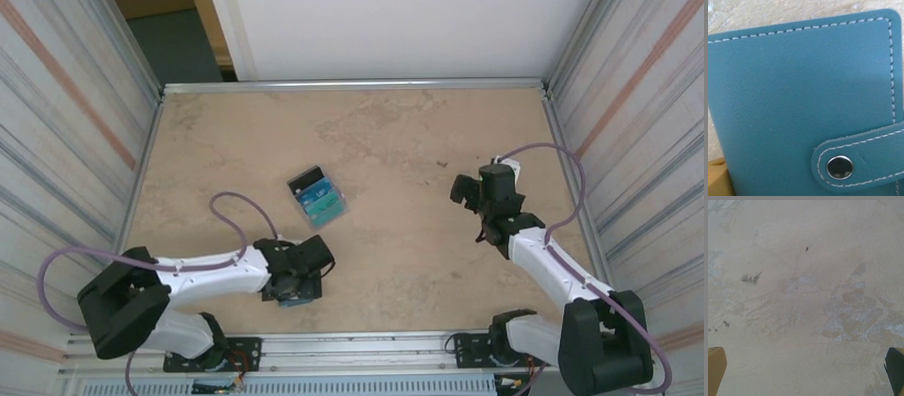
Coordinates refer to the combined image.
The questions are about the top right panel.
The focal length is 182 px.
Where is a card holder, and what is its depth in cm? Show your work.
Location: (802, 99)
Edge pixels: (717, 133), (903, 106)
Size in the image = sqrt((903 - 717)^2 + (133 - 106)^2) = 188 px
Actual size: about 7.0 cm
Distance = focal length * actual size / size in the image = 182 * 7.0 / 188 = 6.8 cm
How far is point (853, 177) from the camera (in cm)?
6.7
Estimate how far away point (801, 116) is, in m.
0.065
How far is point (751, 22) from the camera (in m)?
0.077
